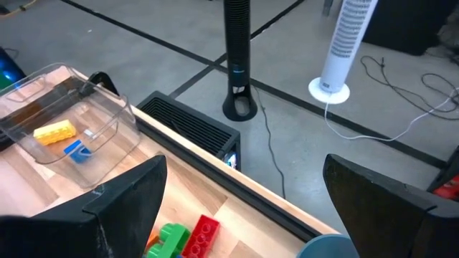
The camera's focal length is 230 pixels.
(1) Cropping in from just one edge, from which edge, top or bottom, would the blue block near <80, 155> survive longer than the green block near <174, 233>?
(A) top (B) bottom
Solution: (B) bottom
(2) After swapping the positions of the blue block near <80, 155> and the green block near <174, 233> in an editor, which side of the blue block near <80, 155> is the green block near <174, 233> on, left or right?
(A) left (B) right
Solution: (A) left
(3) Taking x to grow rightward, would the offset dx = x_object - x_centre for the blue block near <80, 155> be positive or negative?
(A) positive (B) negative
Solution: (B) negative
